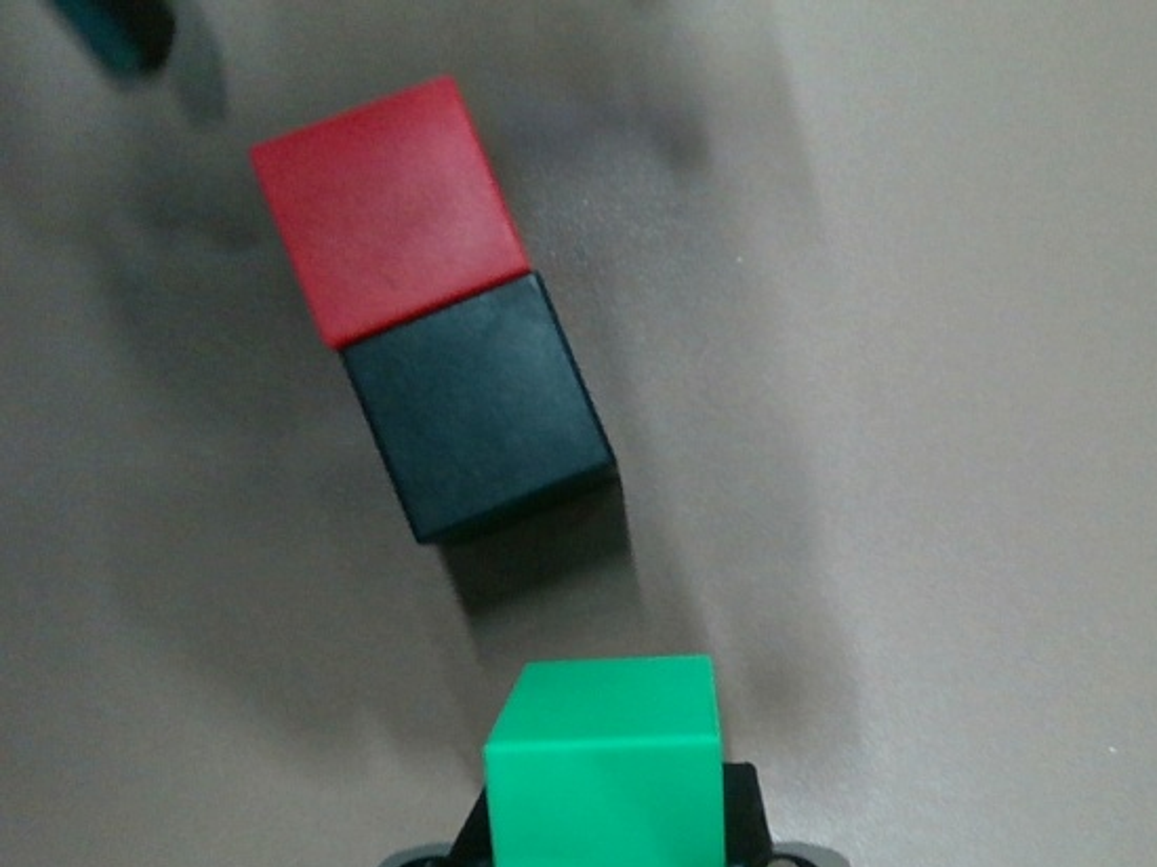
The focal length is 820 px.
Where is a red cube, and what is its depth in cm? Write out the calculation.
Location: (390, 205)
Edge pixels: (286, 251), (491, 169)
Apparent size = √((491 - 286)² + (251 - 169)²) = 221 px
Physical size ≈ 3.2 cm
Depth = focal length × physical size / apparent size = 820 × 3.2 / 221 = 11.9 cm
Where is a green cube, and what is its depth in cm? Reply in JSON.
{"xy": [606, 804], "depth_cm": 11.4}
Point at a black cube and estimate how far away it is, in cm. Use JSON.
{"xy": [478, 411], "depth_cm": 11.9}
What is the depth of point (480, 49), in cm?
16.6
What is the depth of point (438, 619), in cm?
16.3
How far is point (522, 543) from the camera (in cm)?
16.4
